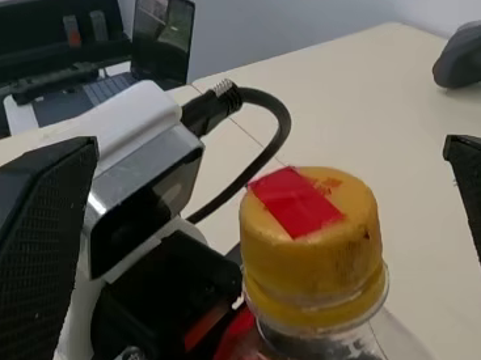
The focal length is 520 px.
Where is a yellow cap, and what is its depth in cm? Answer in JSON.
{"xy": [315, 280], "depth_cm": 9.0}
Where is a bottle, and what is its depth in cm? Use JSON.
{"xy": [315, 348], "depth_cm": 10.3}
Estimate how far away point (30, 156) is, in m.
0.086
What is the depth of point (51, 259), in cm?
7.9
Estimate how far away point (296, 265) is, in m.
0.089
